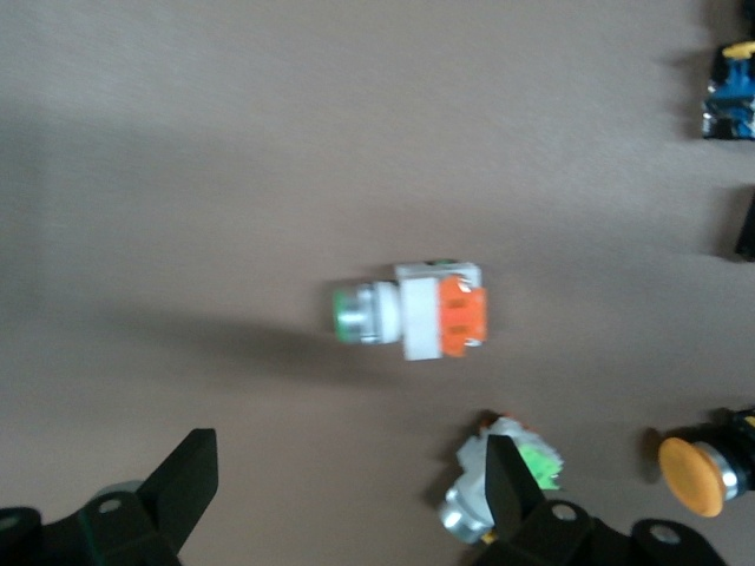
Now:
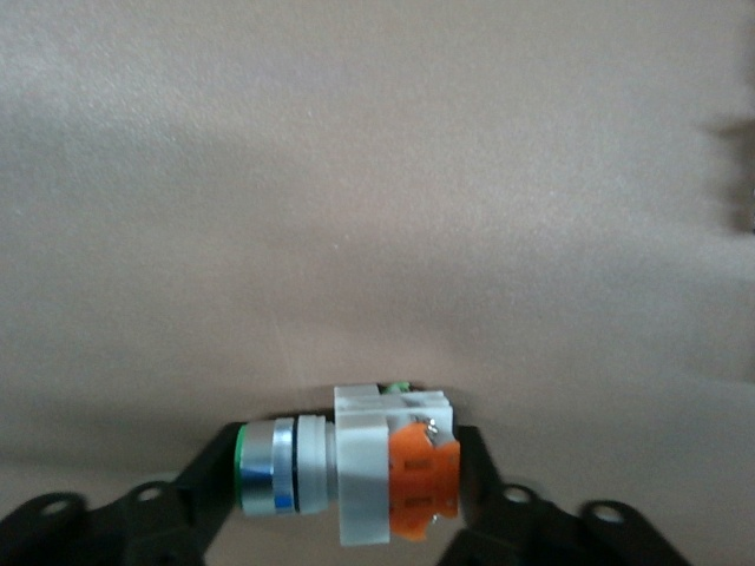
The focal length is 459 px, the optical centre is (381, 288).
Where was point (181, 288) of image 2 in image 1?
[288, 200]
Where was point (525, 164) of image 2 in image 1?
[524, 97]
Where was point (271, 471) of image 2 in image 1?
[358, 315]
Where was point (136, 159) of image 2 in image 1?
[256, 112]
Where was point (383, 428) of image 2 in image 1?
[431, 281]
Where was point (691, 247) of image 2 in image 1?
[654, 152]
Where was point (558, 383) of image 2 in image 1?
[556, 260]
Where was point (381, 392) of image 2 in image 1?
[428, 265]
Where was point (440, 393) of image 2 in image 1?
[469, 263]
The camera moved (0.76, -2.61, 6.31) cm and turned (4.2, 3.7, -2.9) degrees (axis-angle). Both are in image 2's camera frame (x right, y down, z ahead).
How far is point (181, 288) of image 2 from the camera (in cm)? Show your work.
Same point in image 1: (288, 200)
Lens distortion: small
Without the rotation = (288, 200) rotated by (-4.2, -3.7, 2.9) degrees = (262, 228)
Shift in x = 262 − 181 = 81 px
Pixels from centre = 262 − 381 = -119 px
Depth = (focal length × move right − pixels from centre × move ahead) ÷ shift = (459 × 0.76 − (-119) × 6.31) ÷ 81 = (348.84 − (-750.89)) ÷ 81 = 1099.73 ÷ 81 = 13.6 cm
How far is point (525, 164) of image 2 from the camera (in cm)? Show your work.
Same point in image 1: (524, 97)
Lens distortion: small
Without the rotation = (524, 97) rotated by (-4.2, -3.7, 2.9) degrees = (497, 145)
Shift in x = 497 − 525 = -28 px
Pixels from centre = 497 − 381 = 116 px
Depth = (focal length × move right − pixels from centre × move ahead) ÷ shift = (459 × 0.76 − 116 × 6.31) ÷ (-28) = (348.84 − 731.96) ÷ (-28) = -383.12 ÷ (-28) = 13.7 cm
